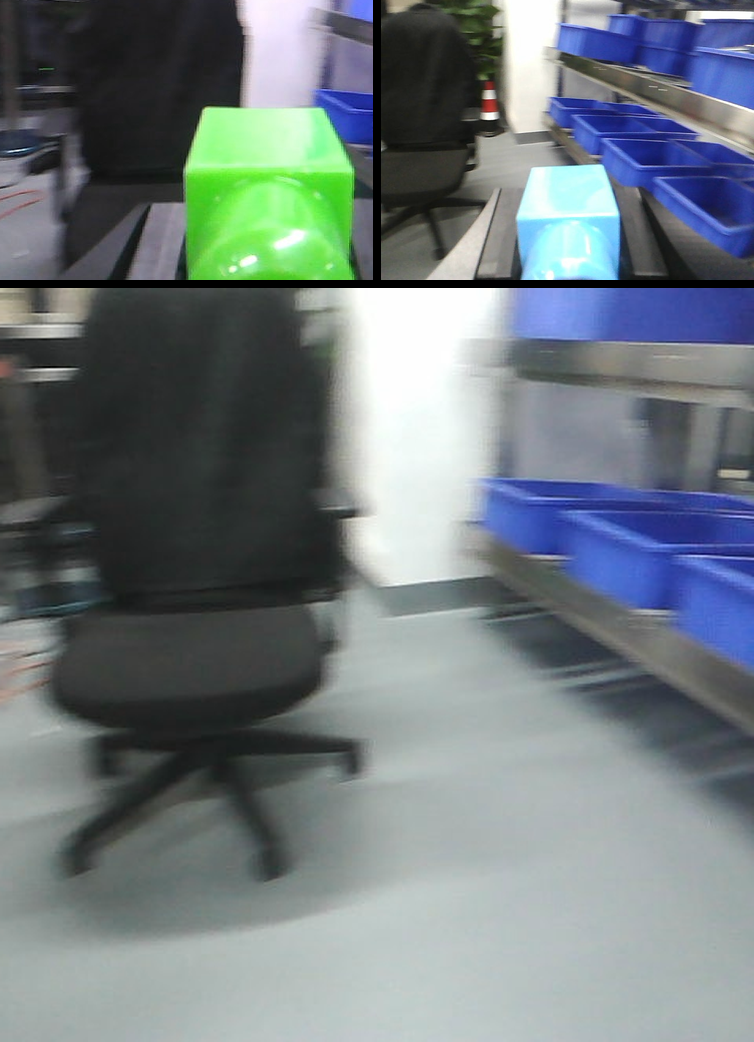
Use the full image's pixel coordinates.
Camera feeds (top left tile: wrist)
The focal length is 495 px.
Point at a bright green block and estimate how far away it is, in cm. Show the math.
Pixel: (271, 176)
Edges: (186, 231), (351, 231)
Size in pixels = 351 − 186 = 165 px
Actual size ≈ 2.9 cm
Distance = focal length × actual size / size in pixels = 495 × 2.9 / 165 = 8.7 cm
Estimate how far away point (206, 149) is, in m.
0.094
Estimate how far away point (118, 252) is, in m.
0.089
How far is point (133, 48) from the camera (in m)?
1.412
